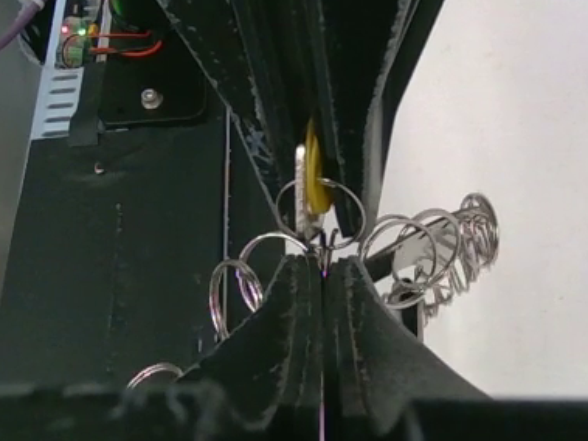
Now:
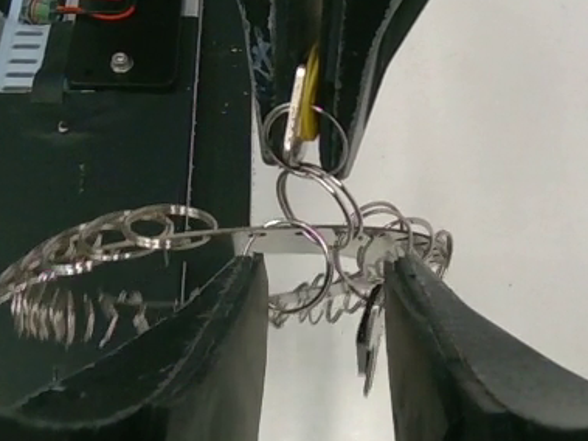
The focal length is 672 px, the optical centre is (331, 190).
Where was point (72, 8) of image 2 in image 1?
[103, 49]
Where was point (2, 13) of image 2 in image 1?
[39, 60]
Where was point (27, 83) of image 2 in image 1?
[64, 127]
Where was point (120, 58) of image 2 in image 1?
[149, 94]
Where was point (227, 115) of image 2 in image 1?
hidden
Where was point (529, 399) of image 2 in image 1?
on the gripper
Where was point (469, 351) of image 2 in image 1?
on the gripper
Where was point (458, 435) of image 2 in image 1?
on the gripper
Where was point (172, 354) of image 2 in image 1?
on the gripper
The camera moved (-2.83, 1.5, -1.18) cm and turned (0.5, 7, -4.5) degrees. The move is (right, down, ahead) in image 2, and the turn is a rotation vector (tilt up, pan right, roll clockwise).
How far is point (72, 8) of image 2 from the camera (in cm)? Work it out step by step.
Match in image 1: (103, 49)
Lens distortion: small
Without the rotation = (103, 49) rotated by (-0.5, -7, 4.5) degrees = (20, 27)
Parallax in x = 20 − 72 = -52 px
Pixels from centre = 20 − 331 = -311 px
Depth = (focal length × move right − pixels from centre × move ahead) / parallax = (672 × (-2.83) − (-311) × (-1.18)) / (-52) = (-1901.76 − 366.98) / (-52) = -2268.74 / (-52) = 43.6 cm
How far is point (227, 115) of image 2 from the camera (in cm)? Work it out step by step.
Match in image 1: hidden, so can't triangulate
Estimated depth ≈ 43.1 cm
